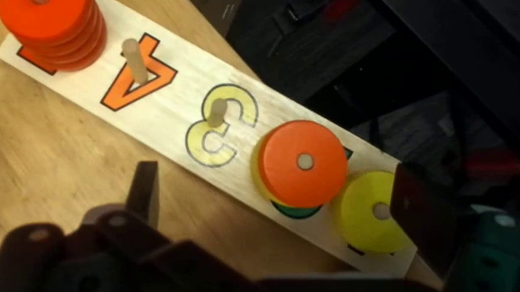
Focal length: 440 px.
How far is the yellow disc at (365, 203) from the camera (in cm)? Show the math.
True size ≈ 3.4 cm
Opposite edges: (358, 173), (377, 253)
Size in the image = √((377 - 358)² + (253 - 173)²) = 82 px
Distance from the camera = focal length × true size / size in the image = 440 × 3.4 / 82 = 18.2 cm
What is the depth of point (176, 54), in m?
0.212
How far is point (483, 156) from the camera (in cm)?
101.7
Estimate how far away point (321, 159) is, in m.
0.182
